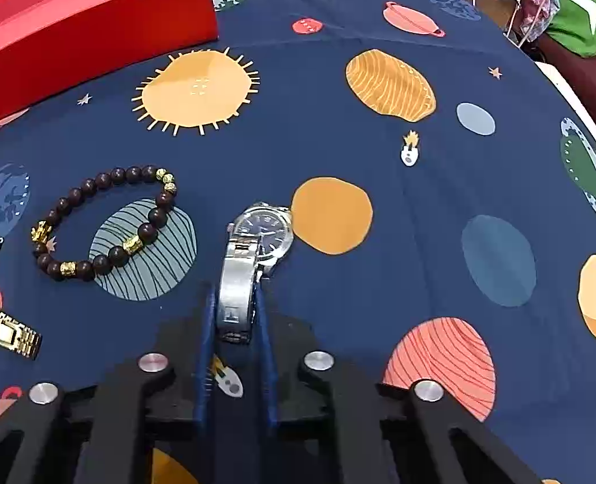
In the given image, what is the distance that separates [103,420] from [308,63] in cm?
19.6

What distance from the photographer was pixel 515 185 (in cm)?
15.5

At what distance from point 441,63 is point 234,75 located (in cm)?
13.0

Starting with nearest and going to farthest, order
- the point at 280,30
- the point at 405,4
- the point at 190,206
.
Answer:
the point at 190,206 < the point at 280,30 < the point at 405,4

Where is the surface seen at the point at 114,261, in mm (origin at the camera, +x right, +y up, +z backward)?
(-73, -9, -131)

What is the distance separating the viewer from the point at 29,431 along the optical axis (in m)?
0.047

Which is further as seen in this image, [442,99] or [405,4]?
[405,4]

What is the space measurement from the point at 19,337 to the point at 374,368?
5.58 inches

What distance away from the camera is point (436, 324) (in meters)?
0.127

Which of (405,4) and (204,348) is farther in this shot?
(405,4)

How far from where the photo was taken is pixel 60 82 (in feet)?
0.561

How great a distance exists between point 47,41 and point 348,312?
21.2 cm

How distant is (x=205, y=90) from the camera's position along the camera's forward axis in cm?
17.7

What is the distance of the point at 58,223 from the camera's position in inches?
5.59

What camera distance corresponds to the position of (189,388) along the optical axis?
0.239 feet

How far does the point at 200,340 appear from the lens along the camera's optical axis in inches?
3.46

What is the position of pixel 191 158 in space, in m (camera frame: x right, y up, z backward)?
(-0.049, 0.039, -0.158)

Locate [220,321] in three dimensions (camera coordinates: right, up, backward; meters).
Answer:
(-0.024, -0.026, -0.112)

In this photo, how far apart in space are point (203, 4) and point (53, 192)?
13.8 centimetres

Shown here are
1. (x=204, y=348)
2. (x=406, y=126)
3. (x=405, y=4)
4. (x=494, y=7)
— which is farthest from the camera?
(x=494, y=7)

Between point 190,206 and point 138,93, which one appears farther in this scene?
point 138,93

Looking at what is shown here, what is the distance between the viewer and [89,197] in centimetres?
14.8

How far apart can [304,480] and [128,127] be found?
0.592 feet
